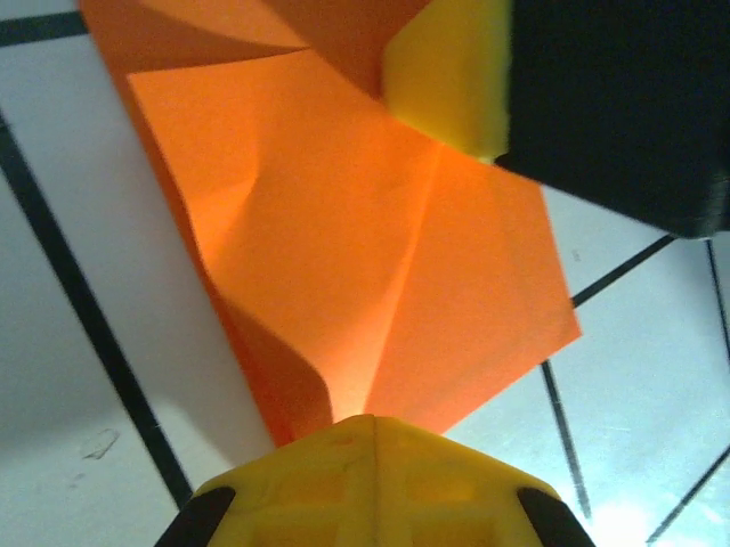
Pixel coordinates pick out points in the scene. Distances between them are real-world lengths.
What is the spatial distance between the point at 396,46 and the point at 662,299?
0.135 m

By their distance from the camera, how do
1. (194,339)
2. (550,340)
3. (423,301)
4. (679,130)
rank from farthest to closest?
1. (550,340)
2. (423,301)
3. (194,339)
4. (679,130)

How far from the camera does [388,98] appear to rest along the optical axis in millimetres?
103

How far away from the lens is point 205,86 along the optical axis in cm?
8.8

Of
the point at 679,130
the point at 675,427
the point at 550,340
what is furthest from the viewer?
the point at 675,427

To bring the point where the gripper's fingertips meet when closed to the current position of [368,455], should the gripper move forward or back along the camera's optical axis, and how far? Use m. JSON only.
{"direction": "back", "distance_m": 0.020}

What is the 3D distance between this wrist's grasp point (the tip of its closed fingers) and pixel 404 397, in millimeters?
21

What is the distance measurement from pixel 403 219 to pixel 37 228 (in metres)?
0.074

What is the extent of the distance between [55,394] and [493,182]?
110mm

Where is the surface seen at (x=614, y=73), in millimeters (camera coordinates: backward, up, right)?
(-66, 30, 37)

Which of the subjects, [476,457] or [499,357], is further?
[499,357]

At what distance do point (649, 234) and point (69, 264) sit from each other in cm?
17.3

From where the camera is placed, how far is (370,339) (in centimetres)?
10.7

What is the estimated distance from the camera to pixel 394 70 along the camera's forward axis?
9.9cm

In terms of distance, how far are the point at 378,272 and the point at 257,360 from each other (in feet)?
0.112

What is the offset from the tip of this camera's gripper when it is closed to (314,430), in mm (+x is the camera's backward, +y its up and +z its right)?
(-7, 0, -12)

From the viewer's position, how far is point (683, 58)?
6.2 cm

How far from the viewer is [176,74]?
85 mm

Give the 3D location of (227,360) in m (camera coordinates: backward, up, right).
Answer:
(-0.092, -0.017, -0.028)

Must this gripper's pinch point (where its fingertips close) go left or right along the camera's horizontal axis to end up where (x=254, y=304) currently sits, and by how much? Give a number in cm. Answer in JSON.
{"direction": "left", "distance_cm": 2.4}

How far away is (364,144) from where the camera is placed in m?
0.105

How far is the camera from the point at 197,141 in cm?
8.7

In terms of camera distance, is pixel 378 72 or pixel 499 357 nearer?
pixel 378 72

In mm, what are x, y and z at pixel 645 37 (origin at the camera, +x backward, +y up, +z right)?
(-63, 34, 40)

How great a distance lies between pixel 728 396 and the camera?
187 mm

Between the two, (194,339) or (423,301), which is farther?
(423,301)

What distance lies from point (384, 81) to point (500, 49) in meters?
0.036
